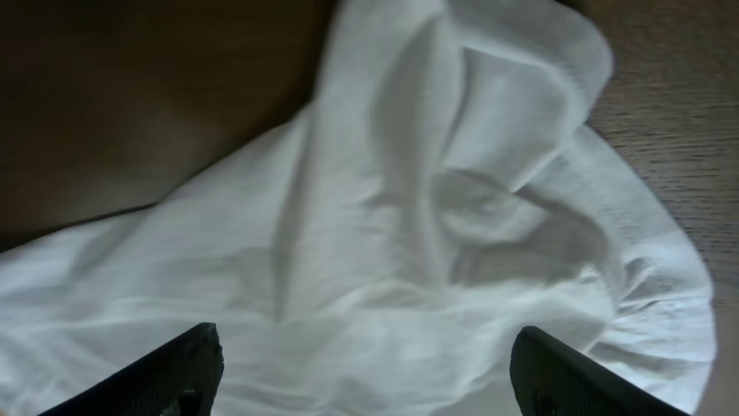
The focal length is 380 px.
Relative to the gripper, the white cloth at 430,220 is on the right.
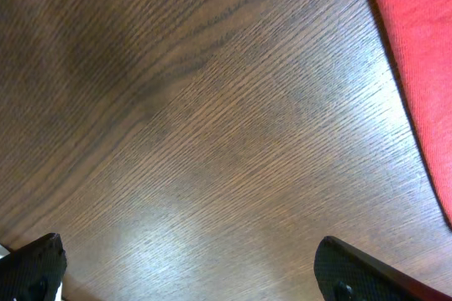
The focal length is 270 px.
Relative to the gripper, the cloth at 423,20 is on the right.
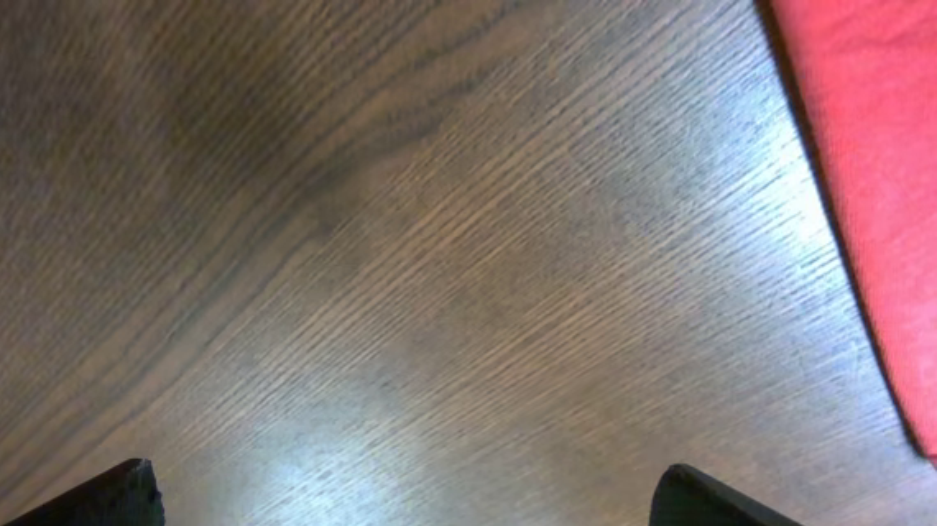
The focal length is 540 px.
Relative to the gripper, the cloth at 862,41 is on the right.
